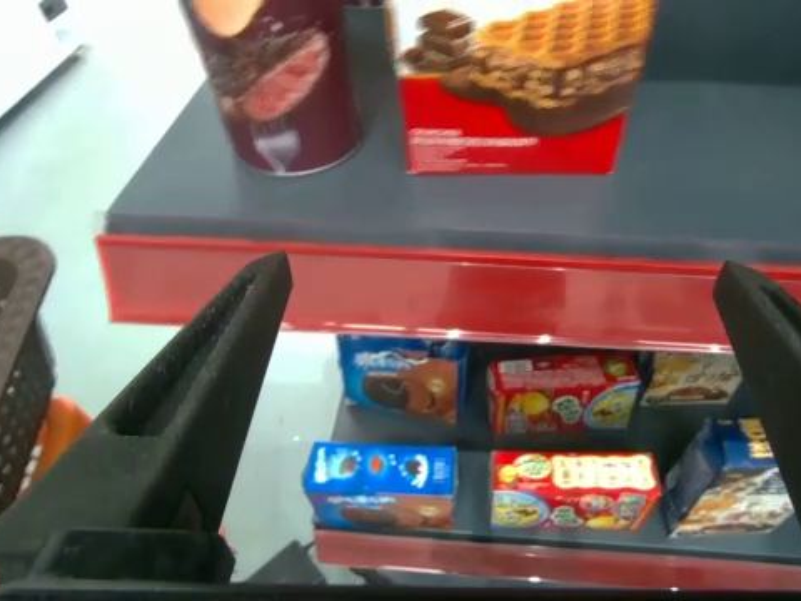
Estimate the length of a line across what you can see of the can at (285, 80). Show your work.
True span ≈ 5.8 cm
Endpoints: (212, 91), (347, 72)
Span in pixels = √((347 − 212)² + (91 − 72)²) = 136 px
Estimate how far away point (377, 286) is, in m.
0.233
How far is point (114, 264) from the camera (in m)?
0.238
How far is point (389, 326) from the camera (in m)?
0.243
